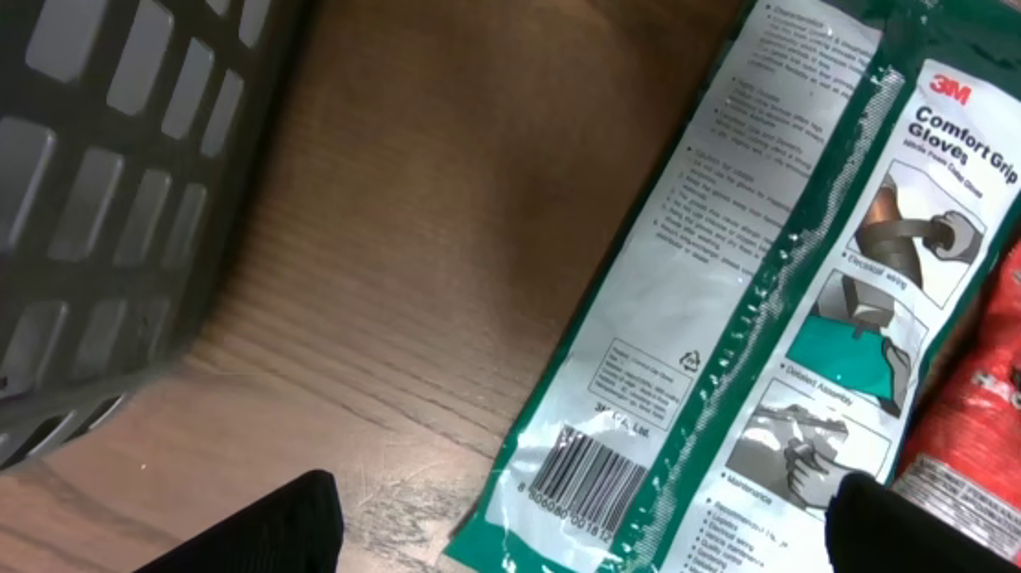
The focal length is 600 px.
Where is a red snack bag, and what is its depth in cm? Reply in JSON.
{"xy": [994, 474], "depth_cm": 21.5}
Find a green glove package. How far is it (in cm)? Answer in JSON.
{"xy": [884, 111], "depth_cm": 23.0}
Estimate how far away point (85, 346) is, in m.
0.156
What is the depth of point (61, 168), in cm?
12.6
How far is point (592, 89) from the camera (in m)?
0.244
